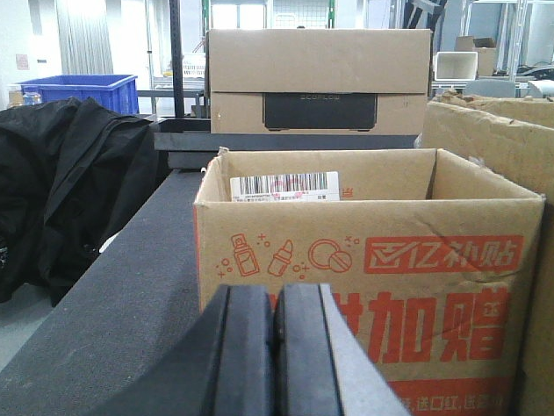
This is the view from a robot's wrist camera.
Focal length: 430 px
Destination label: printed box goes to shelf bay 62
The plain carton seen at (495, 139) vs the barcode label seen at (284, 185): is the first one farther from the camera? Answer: No.
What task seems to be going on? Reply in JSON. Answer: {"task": "handling or packing cardboard boxes"}
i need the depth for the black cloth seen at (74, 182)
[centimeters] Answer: 97.8 cm.
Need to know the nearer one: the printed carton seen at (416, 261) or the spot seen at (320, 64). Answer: The printed carton.
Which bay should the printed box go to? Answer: Shelf bay 62
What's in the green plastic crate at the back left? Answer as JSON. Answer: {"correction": "The plastic crate at the back left is blue, not green", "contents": "not clear from this view"}
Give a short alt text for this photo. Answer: Gripper facing an open cardboard box with red print
